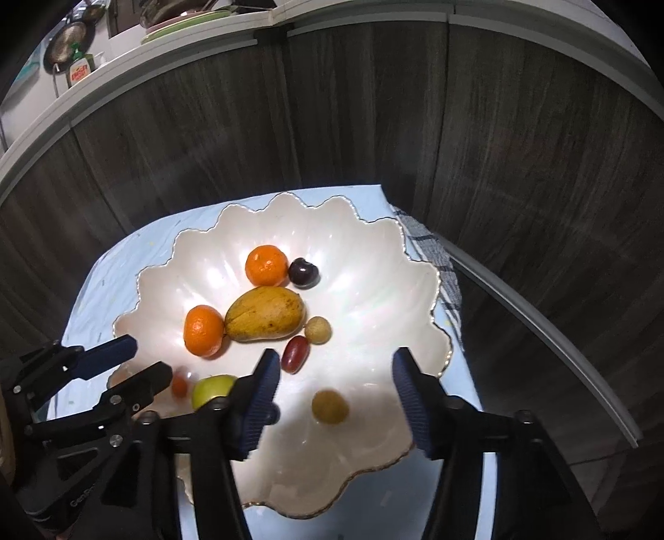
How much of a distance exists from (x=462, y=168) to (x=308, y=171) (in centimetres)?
40.4

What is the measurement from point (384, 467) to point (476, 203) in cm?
30.3

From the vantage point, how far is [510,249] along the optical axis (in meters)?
0.269

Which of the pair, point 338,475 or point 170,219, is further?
point 170,219

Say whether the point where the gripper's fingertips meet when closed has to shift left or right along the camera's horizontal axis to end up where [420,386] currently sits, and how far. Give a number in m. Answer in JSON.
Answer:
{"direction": "right", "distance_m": 0.031}

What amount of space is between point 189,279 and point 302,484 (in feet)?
0.748

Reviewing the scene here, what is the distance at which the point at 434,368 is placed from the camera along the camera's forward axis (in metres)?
0.142

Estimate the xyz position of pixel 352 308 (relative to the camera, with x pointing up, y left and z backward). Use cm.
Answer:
(-2.1, -1.5, -23.6)

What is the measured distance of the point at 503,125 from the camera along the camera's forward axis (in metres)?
0.185

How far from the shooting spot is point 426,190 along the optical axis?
0.336 metres

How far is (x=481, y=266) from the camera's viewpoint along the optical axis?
1.072 feet

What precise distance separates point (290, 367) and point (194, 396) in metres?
0.081

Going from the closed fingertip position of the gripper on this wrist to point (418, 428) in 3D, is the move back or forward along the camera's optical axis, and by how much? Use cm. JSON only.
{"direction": "back", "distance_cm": 5.1}

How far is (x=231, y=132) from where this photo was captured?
0.432 metres

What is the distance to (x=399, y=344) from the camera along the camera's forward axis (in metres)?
0.190

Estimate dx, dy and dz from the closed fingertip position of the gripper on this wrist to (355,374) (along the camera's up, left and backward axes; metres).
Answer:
(-0.035, -0.015, -0.069)

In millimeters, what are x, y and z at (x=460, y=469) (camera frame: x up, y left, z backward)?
(-47, -32, -48)

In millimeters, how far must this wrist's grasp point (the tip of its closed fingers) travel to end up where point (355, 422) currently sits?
73

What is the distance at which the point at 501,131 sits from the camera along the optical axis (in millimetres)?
191

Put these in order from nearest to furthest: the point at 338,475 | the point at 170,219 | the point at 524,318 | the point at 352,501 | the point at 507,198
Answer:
the point at 338,475, the point at 352,501, the point at 507,198, the point at 524,318, the point at 170,219

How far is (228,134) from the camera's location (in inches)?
16.99

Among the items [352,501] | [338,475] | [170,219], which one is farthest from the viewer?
[170,219]

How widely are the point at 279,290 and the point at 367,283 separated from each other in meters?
0.080

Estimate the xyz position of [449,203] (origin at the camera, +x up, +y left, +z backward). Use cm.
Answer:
(11.4, -15.6, -31.5)

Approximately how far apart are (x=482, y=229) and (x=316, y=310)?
23.9 cm

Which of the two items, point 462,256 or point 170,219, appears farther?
point 170,219

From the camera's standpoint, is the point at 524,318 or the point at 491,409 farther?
the point at 491,409
